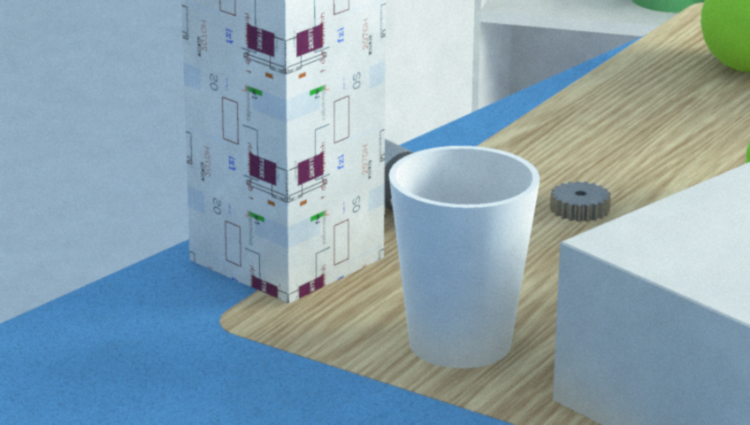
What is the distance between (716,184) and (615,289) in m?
0.102

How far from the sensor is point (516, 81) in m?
2.830

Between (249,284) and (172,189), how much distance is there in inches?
88.67

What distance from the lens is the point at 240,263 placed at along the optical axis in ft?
3.668

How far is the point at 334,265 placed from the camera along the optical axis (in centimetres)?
112.0

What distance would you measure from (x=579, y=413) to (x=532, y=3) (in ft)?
5.340

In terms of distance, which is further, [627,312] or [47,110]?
[47,110]

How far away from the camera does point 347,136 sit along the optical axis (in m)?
1.098

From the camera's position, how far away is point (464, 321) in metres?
1.032

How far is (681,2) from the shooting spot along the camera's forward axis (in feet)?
8.435

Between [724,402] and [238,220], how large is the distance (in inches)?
11.18

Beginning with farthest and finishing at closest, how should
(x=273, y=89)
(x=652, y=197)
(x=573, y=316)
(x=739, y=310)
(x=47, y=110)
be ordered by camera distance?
(x=47, y=110), (x=652, y=197), (x=273, y=89), (x=573, y=316), (x=739, y=310)

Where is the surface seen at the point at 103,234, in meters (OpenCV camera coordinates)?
(-0.388, 0.031, 3.217)

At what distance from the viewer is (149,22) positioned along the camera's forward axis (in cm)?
400.5

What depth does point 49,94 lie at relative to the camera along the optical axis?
3696mm

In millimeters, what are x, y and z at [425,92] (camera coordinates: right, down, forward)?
(58, -136, 2546)

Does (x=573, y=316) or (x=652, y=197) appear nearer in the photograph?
(x=573, y=316)
